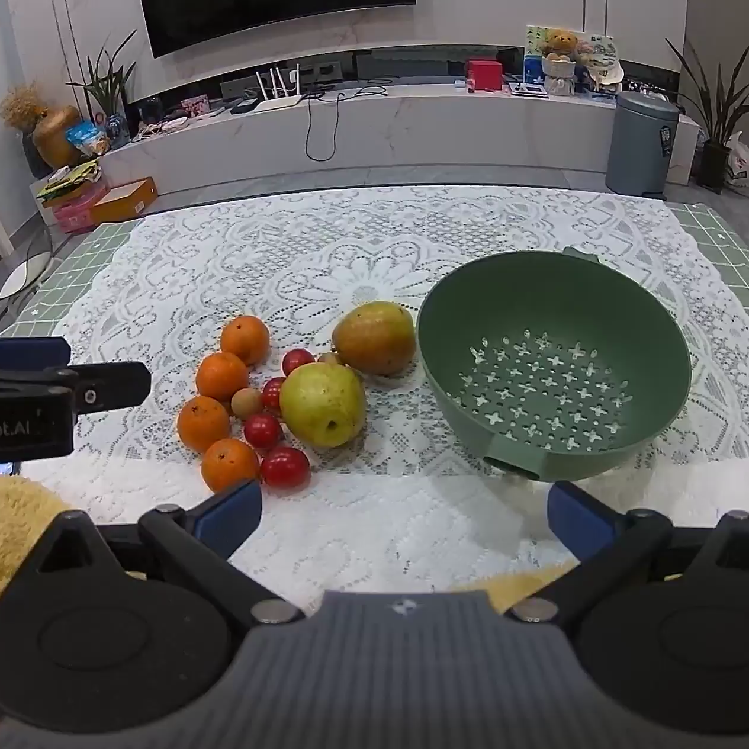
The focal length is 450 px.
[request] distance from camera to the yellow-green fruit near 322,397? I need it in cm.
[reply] That's 30.0 cm.
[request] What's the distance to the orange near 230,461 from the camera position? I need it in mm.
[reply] Close to 292 mm.
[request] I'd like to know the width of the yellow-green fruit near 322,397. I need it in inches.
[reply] I'd say 2.4 in.
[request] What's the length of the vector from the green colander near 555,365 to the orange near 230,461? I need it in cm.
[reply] About 27.7 cm, straight-line.
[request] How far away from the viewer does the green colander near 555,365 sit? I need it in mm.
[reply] I'd say 375 mm.
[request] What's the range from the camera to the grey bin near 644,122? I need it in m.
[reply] About 1.212 m.
